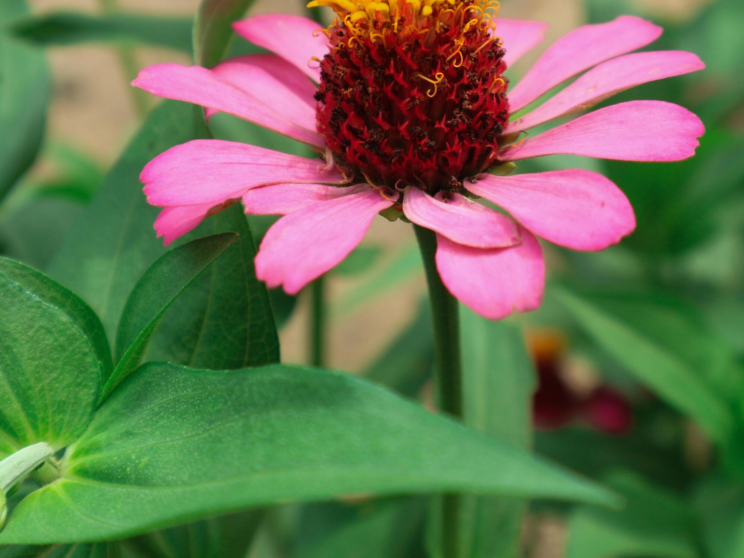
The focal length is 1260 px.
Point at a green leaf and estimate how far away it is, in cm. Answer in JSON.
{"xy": [262, 451], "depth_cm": 11.9}
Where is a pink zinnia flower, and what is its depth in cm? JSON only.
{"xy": [418, 130], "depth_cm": 15.1}
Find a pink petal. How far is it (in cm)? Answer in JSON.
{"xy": [619, 134], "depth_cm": 13.9}
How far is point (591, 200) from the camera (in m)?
0.13
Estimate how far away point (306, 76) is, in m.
0.16
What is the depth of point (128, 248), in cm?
15.6
